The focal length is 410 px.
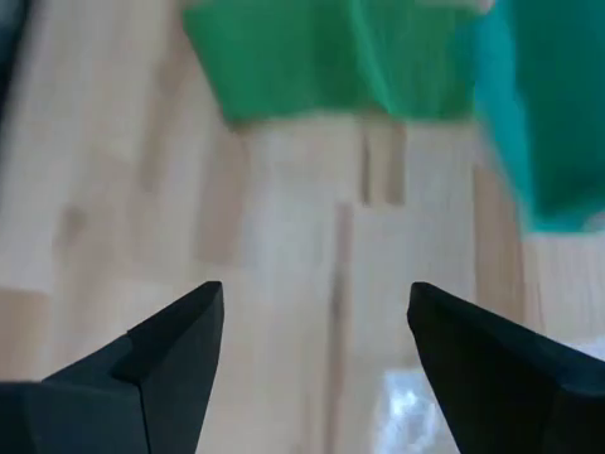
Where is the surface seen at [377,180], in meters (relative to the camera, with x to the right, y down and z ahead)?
(0.048, -0.030, 0.269)

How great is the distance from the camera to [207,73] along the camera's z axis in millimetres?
285

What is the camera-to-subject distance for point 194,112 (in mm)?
278

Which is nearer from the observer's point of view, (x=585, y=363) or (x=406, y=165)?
(x=585, y=363)

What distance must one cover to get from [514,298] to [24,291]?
0.303 m

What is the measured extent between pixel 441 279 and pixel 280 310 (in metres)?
0.100

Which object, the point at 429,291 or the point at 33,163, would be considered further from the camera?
the point at 33,163

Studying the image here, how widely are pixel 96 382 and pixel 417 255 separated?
0.738ft

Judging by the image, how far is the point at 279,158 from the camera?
0.271m

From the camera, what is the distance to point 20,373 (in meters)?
0.235

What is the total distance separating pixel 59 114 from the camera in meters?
0.277

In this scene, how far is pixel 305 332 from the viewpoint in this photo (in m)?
0.245

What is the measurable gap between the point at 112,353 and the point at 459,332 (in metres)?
0.065

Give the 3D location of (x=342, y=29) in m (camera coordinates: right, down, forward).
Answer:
(0.028, -0.142, 0.295)

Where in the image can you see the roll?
[570,115]

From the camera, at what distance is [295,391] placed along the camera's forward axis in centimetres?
23.7

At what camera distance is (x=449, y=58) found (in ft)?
0.956

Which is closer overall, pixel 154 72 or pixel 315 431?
pixel 315 431
